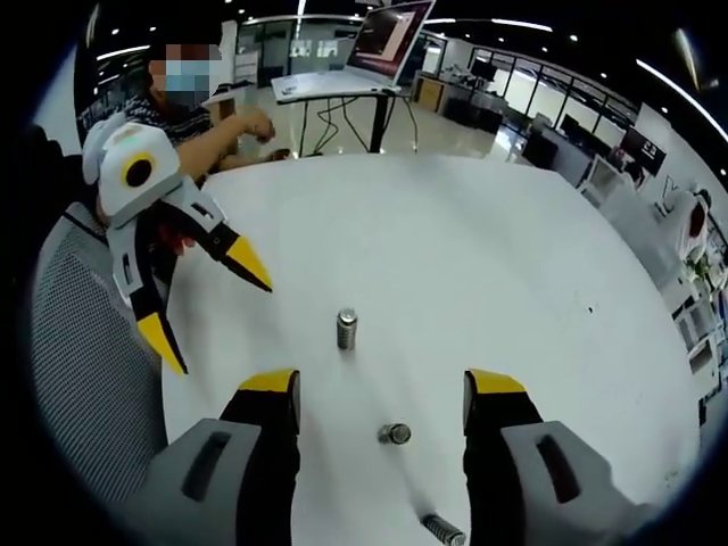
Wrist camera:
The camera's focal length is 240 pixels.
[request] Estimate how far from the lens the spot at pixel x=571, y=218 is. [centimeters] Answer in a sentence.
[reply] From where the picture was taken, the spot at pixel x=571, y=218 is about 49.0 cm away.
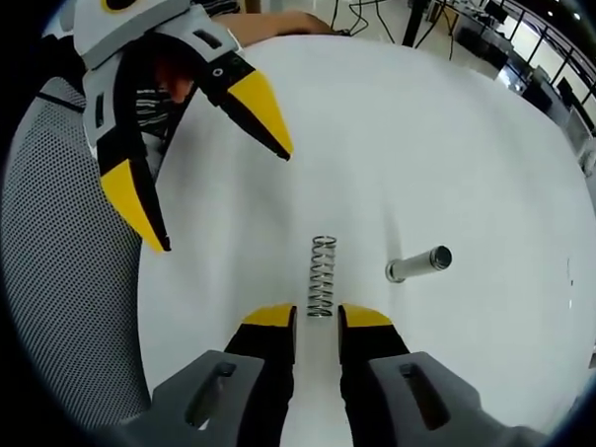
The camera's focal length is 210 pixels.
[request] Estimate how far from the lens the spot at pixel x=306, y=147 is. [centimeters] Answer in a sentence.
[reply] From where the picture was taken, the spot at pixel x=306, y=147 is about 17.1 cm away.
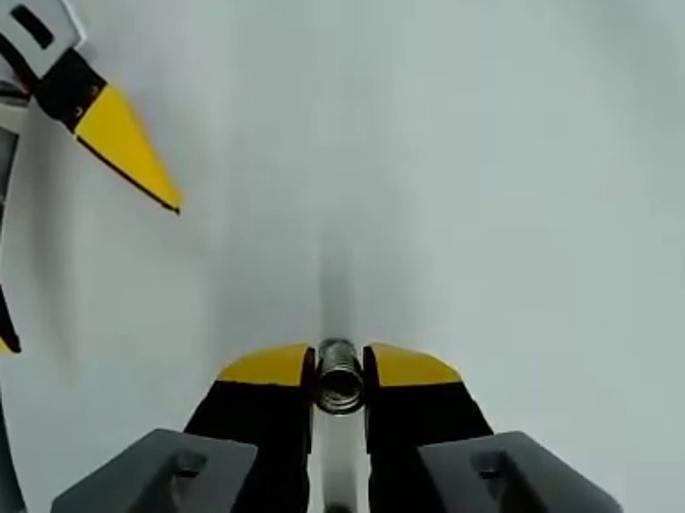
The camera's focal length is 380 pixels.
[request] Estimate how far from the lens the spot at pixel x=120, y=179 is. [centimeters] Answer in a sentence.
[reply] From where the picture was taken, the spot at pixel x=120, y=179 is about 17.4 cm away.
